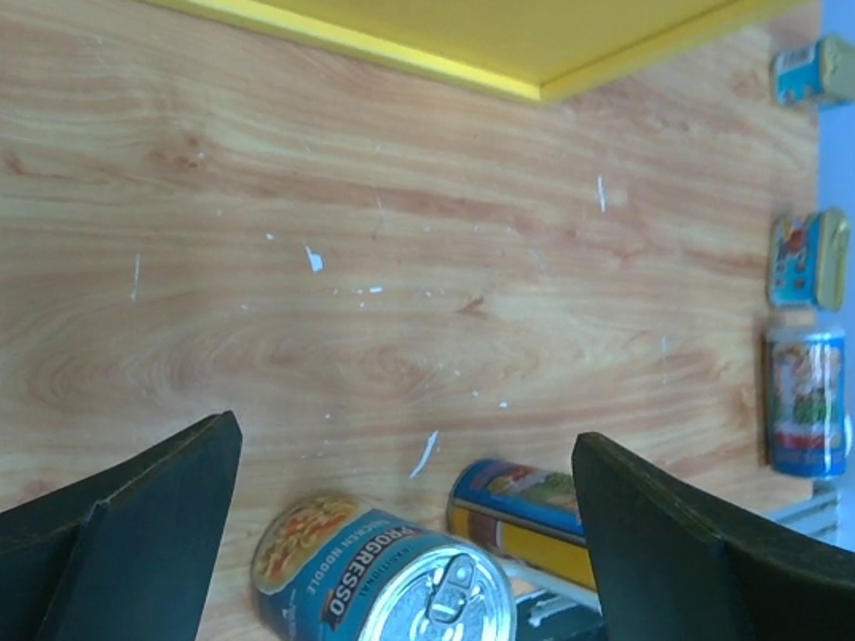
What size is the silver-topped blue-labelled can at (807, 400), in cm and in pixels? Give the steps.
Actual size ≈ 14.8 cm
Edges: (806, 326), (810, 478)
Size in pixels = √((810 - 806)² + (478 - 326)²) = 152 px
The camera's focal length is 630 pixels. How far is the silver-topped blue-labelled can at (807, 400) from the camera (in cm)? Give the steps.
Distance = focal length × actual size / size in pixels = 630 × 14.8 / 152 = 61.3 cm
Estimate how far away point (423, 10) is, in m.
0.317
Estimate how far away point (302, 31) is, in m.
0.320
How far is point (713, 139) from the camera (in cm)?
56.7
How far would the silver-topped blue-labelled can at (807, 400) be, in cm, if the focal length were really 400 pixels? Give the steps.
Distance = focal length × actual size / size in pixels = 400 × 14.8 / 152 = 38.9 cm
